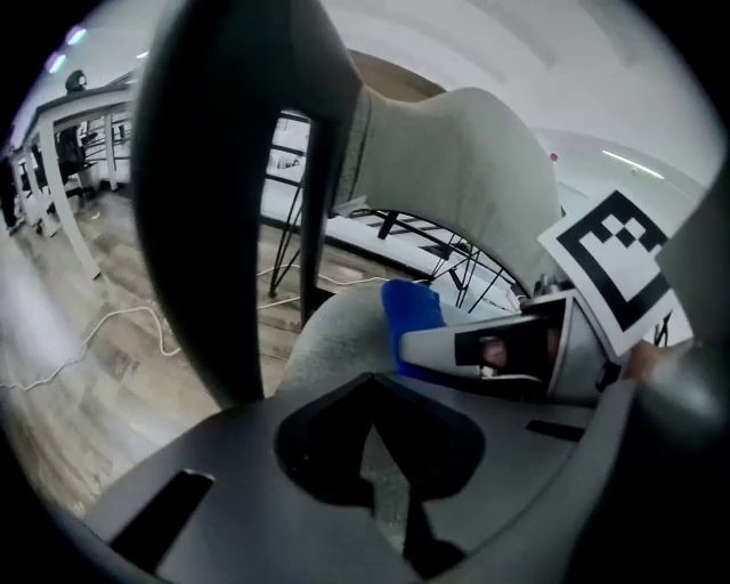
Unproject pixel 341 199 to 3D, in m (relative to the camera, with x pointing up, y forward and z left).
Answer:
(0.082, 0.140, 0.025)

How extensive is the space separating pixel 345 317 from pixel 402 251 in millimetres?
999

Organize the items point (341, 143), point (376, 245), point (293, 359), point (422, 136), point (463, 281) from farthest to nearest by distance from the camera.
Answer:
point (376, 245)
point (463, 281)
point (422, 136)
point (293, 359)
point (341, 143)

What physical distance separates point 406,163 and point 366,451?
0.283m

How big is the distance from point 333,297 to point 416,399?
15.9 centimetres

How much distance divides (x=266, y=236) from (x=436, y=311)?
0.970 m

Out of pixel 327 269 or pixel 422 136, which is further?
pixel 327 269

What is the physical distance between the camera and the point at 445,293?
0.983 metres

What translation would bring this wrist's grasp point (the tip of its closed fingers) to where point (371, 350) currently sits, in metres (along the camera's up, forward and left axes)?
(-0.005, 0.054, 0.006)

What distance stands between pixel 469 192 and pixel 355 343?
0.967ft

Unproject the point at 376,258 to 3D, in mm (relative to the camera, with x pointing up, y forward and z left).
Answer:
(207, 1053, -46)

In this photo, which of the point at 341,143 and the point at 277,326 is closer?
the point at 341,143

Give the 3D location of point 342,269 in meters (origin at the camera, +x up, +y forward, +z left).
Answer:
(0.117, 0.904, 0.143)

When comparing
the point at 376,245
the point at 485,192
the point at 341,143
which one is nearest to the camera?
the point at 341,143

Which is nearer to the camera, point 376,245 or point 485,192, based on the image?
point 485,192

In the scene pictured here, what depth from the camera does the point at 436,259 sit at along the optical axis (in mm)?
1247

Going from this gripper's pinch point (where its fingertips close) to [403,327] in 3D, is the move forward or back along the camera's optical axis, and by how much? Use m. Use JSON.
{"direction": "forward", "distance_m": 0.034}

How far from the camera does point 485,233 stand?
0.941 ft

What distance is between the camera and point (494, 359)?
0.072 m

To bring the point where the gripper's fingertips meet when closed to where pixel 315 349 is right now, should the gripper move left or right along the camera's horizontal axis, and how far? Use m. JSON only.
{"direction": "left", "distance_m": 0.056}

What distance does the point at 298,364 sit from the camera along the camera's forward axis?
5.18 inches

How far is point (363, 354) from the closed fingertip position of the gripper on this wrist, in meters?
0.050

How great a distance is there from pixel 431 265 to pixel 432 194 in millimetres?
978

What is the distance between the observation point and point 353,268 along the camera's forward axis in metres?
0.943

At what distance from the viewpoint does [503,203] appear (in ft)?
0.808

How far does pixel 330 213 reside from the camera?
0.142 m

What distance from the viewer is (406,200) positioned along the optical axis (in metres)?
0.224
